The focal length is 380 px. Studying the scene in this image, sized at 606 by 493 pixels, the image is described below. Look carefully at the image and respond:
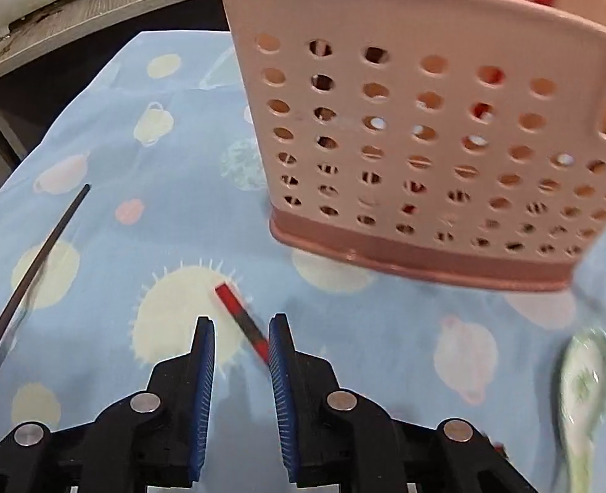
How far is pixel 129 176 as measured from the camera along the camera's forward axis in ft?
0.806

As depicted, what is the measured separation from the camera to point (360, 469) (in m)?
0.062

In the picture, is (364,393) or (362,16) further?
(364,393)

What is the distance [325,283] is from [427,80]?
0.380ft

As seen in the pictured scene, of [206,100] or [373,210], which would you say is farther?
[206,100]

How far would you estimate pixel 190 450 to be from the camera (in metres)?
0.067

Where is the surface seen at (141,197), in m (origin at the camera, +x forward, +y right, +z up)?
(0.235, -0.106, 0.032)

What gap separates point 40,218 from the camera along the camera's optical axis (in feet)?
0.745

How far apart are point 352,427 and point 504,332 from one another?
0.449 ft

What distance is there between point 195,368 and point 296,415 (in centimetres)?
2.9

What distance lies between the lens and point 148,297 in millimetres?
194

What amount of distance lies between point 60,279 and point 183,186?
10.1cm

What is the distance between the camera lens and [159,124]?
0.906 feet

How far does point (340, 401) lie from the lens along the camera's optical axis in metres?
0.080

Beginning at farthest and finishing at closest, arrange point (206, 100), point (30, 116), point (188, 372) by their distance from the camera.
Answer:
point (30, 116) → point (206, 100) → point (188, 372)

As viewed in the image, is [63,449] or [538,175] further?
[538,175]

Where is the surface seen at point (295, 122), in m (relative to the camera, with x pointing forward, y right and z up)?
(0.146, -0.002, 0.049)

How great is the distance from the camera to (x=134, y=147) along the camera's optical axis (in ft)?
0.866

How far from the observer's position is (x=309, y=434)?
7.5 centimetres

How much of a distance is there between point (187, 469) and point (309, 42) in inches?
4.86

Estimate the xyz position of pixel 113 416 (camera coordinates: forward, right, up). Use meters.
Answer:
(0.067, -0.038, -0.036)

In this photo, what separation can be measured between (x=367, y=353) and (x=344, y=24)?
13.8 centimetres

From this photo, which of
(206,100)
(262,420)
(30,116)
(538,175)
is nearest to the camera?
(538,175)
